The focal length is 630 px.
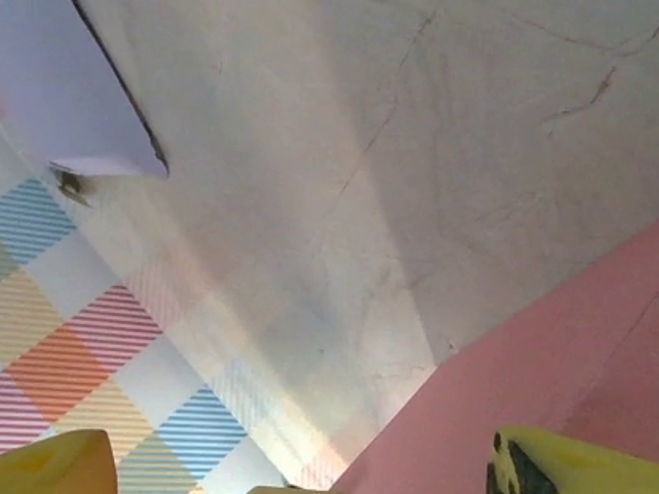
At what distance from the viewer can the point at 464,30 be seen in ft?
0.588

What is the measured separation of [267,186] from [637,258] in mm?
195

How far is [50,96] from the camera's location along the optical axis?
43.5 cm

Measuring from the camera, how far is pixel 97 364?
0.760 m

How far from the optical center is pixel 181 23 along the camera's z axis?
0.282 m

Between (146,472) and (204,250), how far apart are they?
16.94 inches

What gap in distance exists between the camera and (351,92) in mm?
230

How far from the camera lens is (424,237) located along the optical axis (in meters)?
0.255

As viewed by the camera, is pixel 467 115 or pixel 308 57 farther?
pixel 308 57

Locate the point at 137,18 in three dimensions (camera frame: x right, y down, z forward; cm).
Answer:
(-9.8, -11.6, 30.7)

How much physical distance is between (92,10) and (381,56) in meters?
0.210

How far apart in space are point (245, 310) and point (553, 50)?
0.347 meters

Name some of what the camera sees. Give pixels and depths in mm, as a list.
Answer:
- pink box [616,351]: 130 mm
- flat lavender cardboard sheet [11,18]: 409 mm

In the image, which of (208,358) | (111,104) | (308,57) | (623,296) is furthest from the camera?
(208,358)

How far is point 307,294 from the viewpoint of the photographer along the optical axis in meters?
0.373

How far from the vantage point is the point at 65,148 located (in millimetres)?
462

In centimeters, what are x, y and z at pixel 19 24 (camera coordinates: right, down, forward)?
(-21.2, -15.2, 40.7)

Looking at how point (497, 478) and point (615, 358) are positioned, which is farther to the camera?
point (615, 358)
